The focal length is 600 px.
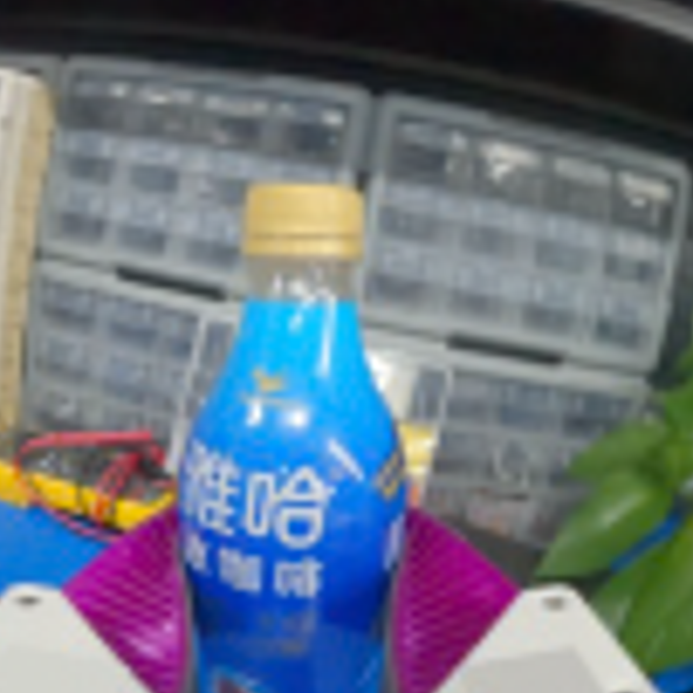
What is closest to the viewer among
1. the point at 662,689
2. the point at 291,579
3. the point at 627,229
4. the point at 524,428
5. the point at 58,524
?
the point at 291,579

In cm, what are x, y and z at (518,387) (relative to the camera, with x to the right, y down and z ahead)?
(14.5, 3.7, 49.3)

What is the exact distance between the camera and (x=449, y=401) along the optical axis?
1.629 feet

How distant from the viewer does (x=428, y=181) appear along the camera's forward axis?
1.504ft

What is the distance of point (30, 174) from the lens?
44.5 centimetres

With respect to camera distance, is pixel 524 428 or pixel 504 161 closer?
pixel 504 161

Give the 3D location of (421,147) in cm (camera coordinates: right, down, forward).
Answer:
(6.2, -15.5, 45.2)

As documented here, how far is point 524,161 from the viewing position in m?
0.45

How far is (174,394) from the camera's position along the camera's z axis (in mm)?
516

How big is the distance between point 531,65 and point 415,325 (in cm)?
25.8

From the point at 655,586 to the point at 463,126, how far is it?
1.179 ft

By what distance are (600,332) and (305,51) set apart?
1.376ft

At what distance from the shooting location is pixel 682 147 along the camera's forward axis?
60.6 cm

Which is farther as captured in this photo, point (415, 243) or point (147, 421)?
point (147, 421)

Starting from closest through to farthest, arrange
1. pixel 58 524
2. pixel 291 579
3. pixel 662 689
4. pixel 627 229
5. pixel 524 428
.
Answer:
1. pixel 291 579
2. pixel 662 689
3. pixel 58 524
4. pixel 627 229
5. pixel 524 428

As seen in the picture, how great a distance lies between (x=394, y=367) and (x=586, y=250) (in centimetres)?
18.8

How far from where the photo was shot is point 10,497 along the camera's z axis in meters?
0.43

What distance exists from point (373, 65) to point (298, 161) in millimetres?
223

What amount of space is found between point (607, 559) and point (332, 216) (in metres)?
0.32

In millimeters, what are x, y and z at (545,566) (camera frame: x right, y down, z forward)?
(126, 140, 344)

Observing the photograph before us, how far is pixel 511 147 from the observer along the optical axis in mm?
450

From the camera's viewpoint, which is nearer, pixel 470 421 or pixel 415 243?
pixel 415 243

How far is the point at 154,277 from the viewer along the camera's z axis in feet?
1.62
